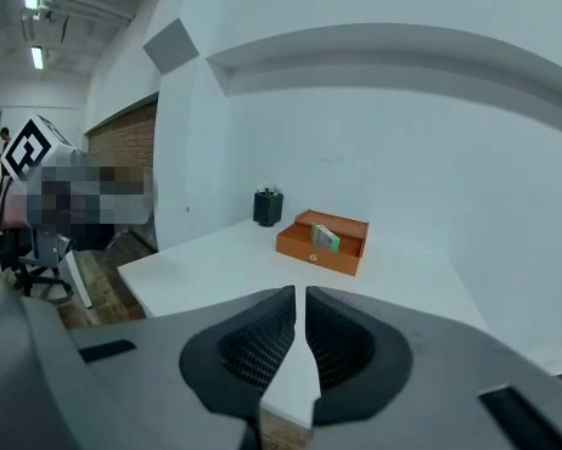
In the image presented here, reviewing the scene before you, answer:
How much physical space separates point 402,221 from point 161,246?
1.52 meters

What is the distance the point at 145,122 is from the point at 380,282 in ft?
7.29

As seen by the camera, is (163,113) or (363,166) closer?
(363,166)

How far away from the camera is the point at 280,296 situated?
0.340 ft

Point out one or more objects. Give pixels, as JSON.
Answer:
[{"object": "orange box", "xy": [321, 243]}]

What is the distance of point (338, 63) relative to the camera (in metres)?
0.58

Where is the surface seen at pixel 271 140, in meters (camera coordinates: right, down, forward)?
(-0.050, -0.413, 0.841)

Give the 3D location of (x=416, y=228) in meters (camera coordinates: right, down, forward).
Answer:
(0.544, 0.029, 0.636)

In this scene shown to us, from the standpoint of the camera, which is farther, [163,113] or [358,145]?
[163,113]

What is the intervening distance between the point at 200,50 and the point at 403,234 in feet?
4.32

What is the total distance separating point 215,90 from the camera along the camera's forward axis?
0.83 meters

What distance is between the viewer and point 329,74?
2.029 feet

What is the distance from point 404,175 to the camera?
60.6 centimetres

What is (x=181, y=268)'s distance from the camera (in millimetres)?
485

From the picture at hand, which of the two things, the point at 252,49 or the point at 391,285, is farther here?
the point at 252,49

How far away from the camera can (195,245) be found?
0.61 meters

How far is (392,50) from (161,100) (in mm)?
1326

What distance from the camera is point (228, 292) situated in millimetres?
432
